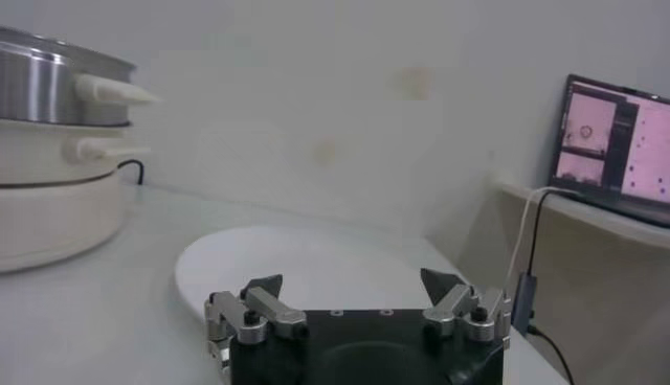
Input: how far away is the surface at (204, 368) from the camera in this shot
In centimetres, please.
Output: 27.0 centimetres
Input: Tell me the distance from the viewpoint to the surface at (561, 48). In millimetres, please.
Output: 737 millimetres
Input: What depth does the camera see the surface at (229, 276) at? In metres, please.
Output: 0.401 metres
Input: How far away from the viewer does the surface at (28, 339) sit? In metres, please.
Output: 0.263 metres
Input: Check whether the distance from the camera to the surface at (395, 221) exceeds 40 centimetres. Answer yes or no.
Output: yes
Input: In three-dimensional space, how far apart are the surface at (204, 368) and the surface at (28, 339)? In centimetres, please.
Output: 13.5 centimetres
